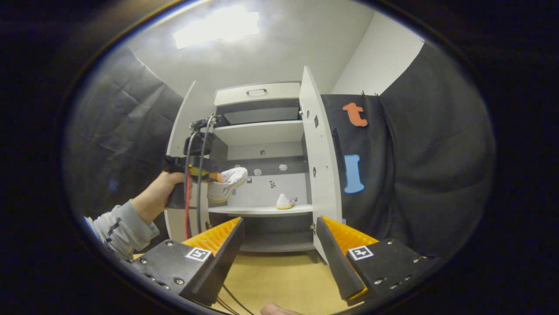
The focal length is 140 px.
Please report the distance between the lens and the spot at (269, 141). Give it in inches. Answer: 35.9
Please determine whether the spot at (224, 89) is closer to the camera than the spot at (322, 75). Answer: yep
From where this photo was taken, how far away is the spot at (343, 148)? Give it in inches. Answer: 38.5
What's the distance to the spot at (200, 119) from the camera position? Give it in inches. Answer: 20.0
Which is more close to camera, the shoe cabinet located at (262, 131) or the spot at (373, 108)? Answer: shoe cabinet located at (262, 131)
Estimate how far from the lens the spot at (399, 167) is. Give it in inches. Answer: 31.7
